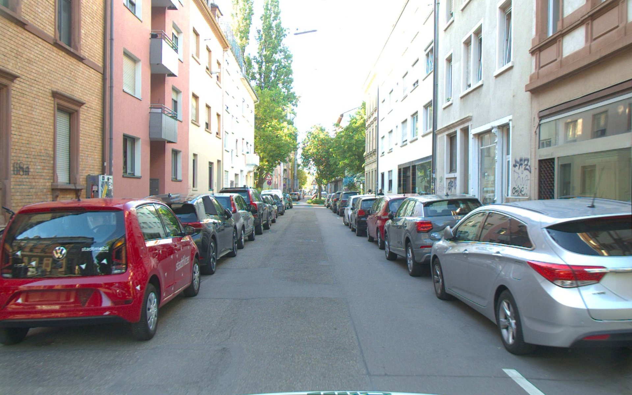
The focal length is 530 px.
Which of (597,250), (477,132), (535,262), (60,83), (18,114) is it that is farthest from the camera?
(477,132)

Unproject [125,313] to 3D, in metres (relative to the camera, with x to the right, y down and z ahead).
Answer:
(-1.95, 1.13, 5.31)

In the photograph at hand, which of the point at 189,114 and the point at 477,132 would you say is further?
the point at 189,114

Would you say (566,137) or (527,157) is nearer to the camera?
(566,137)

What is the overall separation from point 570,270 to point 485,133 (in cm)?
1399

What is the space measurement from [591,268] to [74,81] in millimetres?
13295

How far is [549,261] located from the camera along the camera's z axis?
4813 millimetres

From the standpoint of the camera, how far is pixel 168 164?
23.2 metres

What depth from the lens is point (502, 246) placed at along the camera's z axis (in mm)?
5875

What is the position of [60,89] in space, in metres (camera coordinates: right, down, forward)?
(-6.47, -2.47, 13.16)

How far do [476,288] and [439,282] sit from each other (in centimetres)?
176

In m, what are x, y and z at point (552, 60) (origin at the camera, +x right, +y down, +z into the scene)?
(5.55, -3.04, 12.72)

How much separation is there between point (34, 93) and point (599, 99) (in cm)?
1208

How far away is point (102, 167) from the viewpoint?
1597 cm

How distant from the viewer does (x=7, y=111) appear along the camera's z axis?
10948mm

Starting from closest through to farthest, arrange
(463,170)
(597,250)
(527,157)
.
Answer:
1. (597,250)
2. (527,157)
3. (463,170)

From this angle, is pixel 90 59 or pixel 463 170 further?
pixel 463 170

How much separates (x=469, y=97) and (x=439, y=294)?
12.5 metres

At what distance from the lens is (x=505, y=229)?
6.01 meters

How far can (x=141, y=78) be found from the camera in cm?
1948

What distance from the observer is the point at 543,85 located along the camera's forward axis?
42.6 feet

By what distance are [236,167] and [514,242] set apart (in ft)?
131

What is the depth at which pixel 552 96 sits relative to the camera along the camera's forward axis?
12.7 metres
